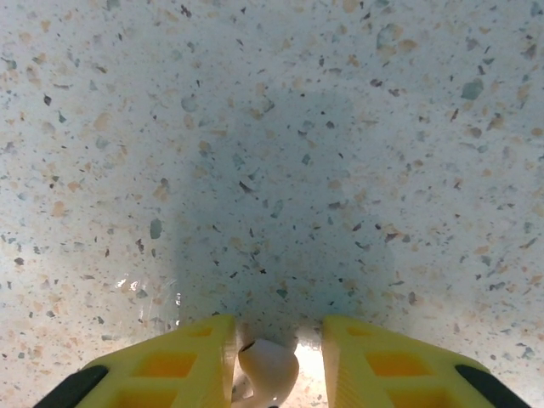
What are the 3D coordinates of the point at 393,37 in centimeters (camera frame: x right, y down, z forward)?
(2.7, -3.9, 7.6)

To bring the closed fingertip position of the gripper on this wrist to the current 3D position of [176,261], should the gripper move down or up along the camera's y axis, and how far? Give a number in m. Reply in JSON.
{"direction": "up", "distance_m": 0.020}

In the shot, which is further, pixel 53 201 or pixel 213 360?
pixel 53 201

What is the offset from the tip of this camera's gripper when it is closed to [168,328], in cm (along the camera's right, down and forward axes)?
(-3.1, 0.0, 0.2)

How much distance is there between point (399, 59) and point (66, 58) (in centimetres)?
7.9

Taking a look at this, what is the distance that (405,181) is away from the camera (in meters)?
0.083

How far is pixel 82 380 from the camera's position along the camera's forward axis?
5.9 centimetres

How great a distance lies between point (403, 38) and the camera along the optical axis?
0.076 meters

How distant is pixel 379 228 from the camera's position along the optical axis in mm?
86

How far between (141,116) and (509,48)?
8.8 centimetres

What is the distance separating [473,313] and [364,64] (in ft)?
0.235

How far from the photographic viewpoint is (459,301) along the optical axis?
0.089 meters

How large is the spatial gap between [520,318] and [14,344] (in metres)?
0.146

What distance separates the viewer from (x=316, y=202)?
0.085m

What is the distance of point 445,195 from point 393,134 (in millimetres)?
21

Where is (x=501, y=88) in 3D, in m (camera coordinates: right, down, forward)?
(0.053, -0.028, 0.077)

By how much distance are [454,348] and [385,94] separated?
0.235 feet

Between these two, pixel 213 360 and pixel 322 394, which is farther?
pixel 322 394

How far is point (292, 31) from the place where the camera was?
0.076m

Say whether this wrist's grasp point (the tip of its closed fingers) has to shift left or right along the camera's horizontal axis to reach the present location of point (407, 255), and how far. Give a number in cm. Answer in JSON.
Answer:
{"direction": "right", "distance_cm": 3.4}

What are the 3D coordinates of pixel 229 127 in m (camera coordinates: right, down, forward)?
(-0.011, -0.020, 0.082)

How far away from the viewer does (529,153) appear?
0.080m

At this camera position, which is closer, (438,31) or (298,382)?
(438,31)

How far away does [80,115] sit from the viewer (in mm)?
83

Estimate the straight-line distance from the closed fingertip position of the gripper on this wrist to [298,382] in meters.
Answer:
0.018
